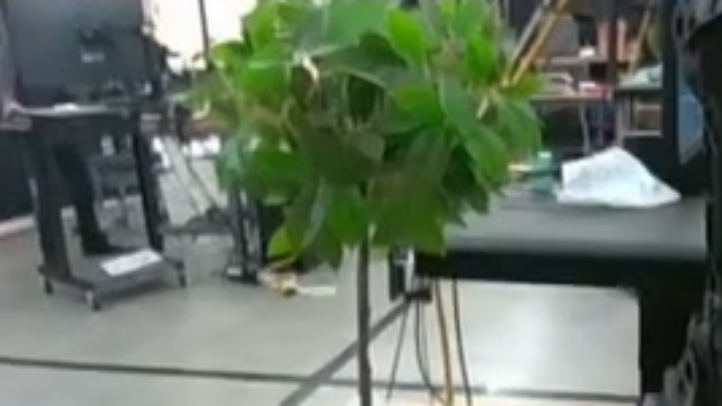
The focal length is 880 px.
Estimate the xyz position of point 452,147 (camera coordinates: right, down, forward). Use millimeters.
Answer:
(55, -32, 522)

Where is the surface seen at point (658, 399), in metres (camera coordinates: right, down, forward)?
(0.297, 0.194, 0.829)

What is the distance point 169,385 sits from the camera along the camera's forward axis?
11.184ft

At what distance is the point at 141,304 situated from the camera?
14.818 ft

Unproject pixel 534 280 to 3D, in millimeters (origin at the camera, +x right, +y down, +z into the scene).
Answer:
(215, 95, 1069)

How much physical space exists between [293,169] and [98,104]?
3890mm

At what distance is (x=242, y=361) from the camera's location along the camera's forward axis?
3.589m

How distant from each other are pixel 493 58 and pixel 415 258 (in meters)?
0.634

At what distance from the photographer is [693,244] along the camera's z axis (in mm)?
998

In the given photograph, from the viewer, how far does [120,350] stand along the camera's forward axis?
3.850 m

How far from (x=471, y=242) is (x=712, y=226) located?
0.489 m

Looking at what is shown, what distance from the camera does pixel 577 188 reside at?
1.249 m

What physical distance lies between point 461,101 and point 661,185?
796 mm

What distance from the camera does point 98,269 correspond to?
4613mm

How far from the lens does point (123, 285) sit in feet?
15.067

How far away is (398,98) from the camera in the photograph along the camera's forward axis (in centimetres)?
52.1
